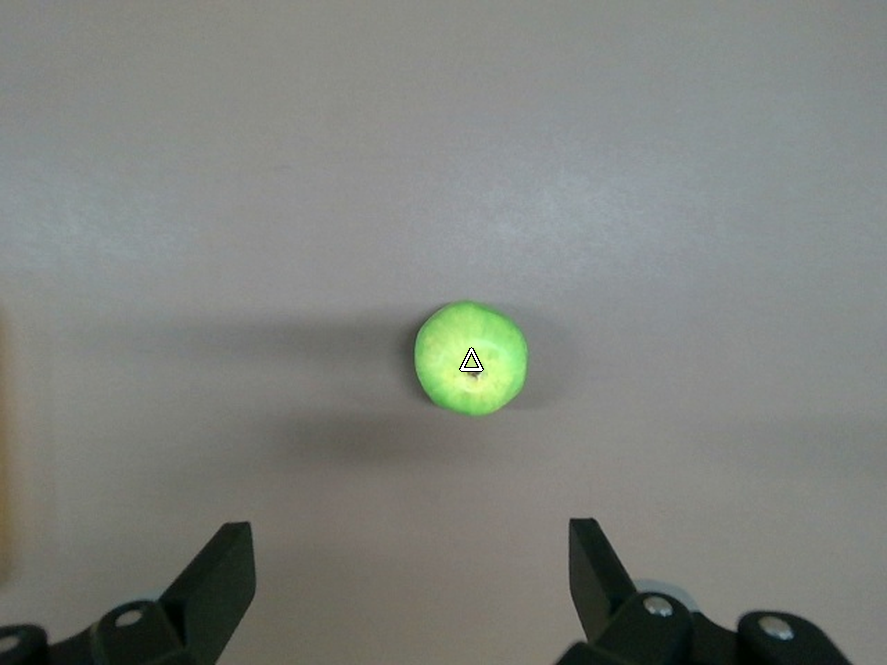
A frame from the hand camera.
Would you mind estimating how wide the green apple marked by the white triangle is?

Best guess: 0.075m.

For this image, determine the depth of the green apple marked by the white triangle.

That's 0.339m.

